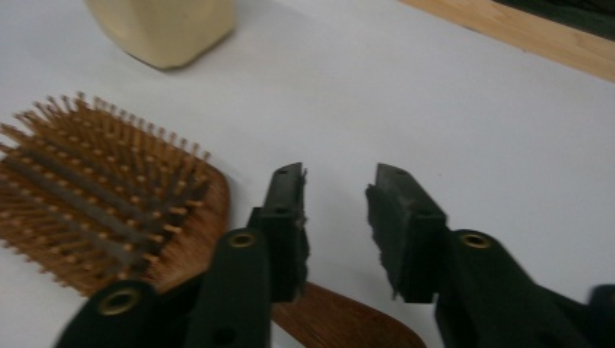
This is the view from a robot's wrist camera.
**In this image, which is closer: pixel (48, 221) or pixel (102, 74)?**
pixel (48, 221)

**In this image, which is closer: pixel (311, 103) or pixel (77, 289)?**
pixel (77, 289)

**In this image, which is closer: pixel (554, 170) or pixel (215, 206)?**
pixel (215, 206)

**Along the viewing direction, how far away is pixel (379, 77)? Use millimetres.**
235

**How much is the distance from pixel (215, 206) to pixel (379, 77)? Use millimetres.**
154

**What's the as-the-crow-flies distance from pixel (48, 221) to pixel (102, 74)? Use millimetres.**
136

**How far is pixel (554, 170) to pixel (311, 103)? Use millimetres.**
158

